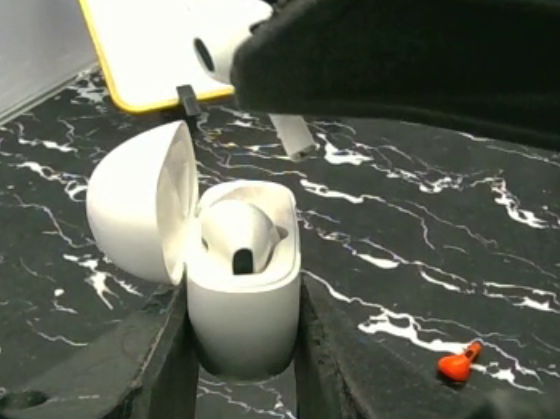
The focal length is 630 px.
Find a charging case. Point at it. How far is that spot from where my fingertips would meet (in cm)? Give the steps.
Where the fingertips would meet: pixel (246, 292), depth ≈ 14.9 cm
Charging case: pixel (146, 211), depth ≈ 10.3 cm
Forward = object depth - fingertip depth = 10.3 - 14.9 = -4.6 cm
Right of the fingertips ≈ -1.6 cm
Down from the fingertips ≈ -1.9 cm
Straight-line distance = sqrt(forward^2 + right^2 + down^2) = sqrt((-4.6)^2 + (-1.6)^2 + (-1.9)^2) = 5.2 cm
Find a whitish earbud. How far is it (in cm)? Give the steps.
Location: (242, 239)
Edge pixels: (209, 206), (268, 265)
Apparent span = sqrt((268 - 209)^2 + (265 - 206)^2) = 83 px
Physical span ≈ 1.5 cm
Depth = focal length * physical span / apparent span = 630 * 1.5 / 83 = 11.4 cm
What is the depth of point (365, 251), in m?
0.431
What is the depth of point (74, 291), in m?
0.398
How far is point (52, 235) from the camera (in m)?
0.443
